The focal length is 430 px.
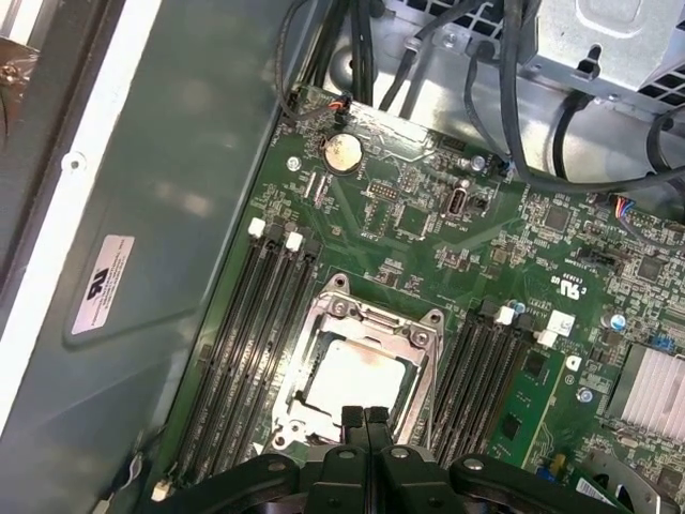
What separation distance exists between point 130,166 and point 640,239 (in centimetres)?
24.9

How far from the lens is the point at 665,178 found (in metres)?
0.215

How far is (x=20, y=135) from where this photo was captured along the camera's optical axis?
0.084m

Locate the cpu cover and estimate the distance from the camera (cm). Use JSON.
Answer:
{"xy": [369, 320], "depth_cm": 22.7}

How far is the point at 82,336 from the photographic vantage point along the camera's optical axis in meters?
0.124

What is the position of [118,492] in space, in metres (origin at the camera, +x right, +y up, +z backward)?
(-0.108, -0.112, -0.204)

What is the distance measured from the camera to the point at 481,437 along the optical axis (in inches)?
9.01

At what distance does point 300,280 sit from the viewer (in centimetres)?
22.9

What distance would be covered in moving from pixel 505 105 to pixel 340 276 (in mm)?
115

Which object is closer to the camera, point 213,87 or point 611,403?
point 213,87

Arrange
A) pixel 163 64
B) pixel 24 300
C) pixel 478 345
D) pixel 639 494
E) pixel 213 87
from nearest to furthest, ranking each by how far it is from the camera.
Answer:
1. pixel 24 300
2. pixel 163 64
3. pixel 213 87
4. pixel 639 494
5. pixel 478 345

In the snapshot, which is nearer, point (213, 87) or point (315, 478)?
point (315, 478)

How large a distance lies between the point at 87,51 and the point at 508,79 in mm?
150

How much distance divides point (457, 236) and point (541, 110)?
3.60 inches

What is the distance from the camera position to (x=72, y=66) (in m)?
0.084

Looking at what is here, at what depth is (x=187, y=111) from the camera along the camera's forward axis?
0.135 metres

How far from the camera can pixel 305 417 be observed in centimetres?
22.7

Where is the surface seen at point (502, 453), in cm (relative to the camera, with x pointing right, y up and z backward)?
(8.4, -9.9, -21.8)
